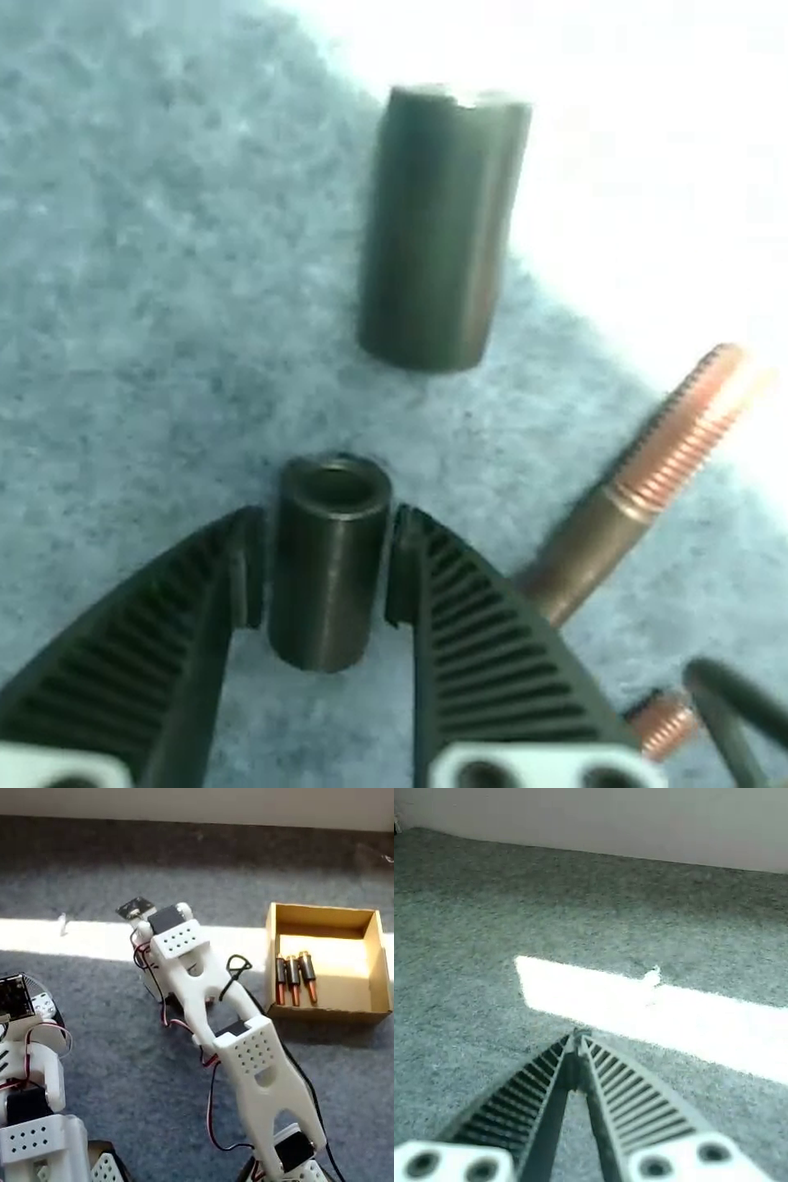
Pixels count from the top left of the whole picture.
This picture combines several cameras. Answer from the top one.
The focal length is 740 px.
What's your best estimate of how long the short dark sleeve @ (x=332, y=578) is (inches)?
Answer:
~1.5 in
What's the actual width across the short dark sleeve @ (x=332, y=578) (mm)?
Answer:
~18 mm
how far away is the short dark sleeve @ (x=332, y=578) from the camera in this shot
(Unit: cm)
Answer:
~11.3 cm
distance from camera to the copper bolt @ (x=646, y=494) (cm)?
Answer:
~11.5 cm
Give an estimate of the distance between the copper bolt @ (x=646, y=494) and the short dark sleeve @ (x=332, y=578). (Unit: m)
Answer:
~0.050 m
